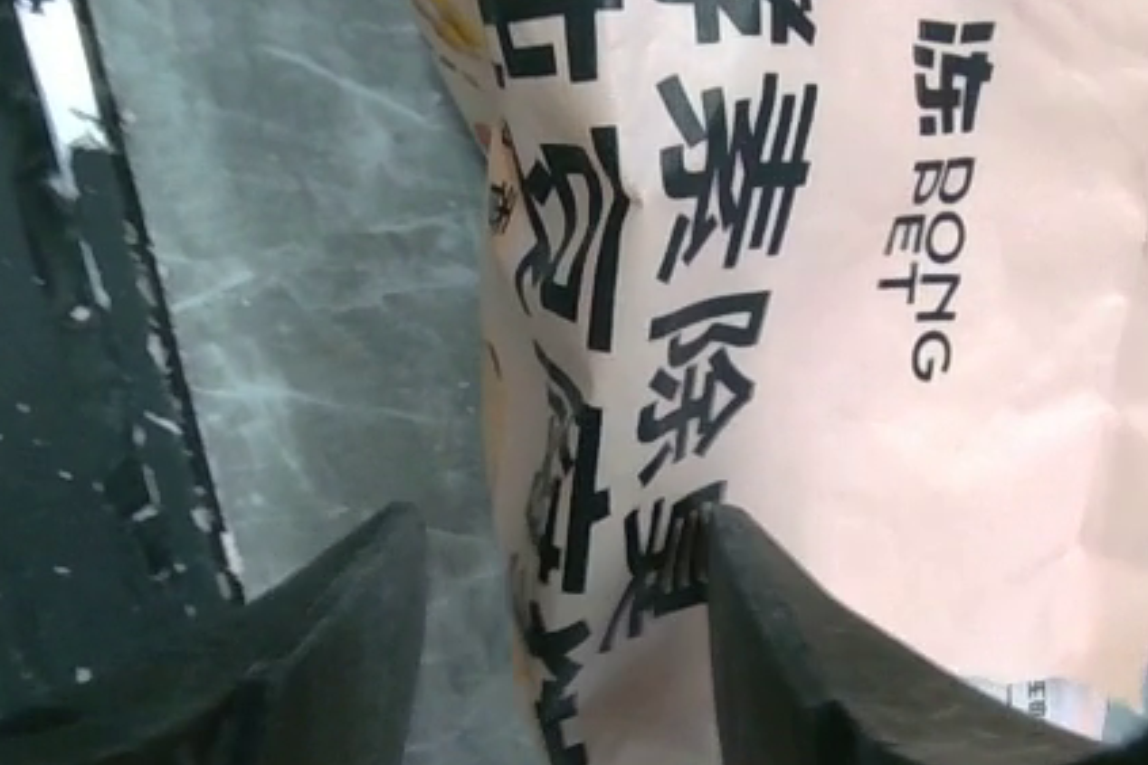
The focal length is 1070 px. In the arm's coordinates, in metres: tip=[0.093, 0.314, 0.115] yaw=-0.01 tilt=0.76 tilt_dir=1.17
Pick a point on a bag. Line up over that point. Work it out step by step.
Bag: at (913, 93)
Spot straight below the gripper: (559, 530)
Gap right in the image ≈ 0.040 m
Gap up in the image ≈ 0.058 m
Image right, in the arm's axes = (cos(yaw), sin(yaw)) = (cos(-0.01), sin(-0.01)) = (1.000, -0.010)
Image up, in the arm's axes = (-sin(yaw), cos(yaw)) = (0.010, 1.000)
Move = gap right × image right + gap up × image up = 0.040 × (1.000, -0.010) + 0.058 × (0.010, 1.000) = (0.041, 0.058) m
Target = tip + move = (0.093, 0.314) + (0.041, 0.058) = (0.134, 0.372) m
Length of the move = √(0.041² + 0.058²) = 0.071 m
Lined up already (within 0.02 m)? 0.071 ≥ 0.02, so no
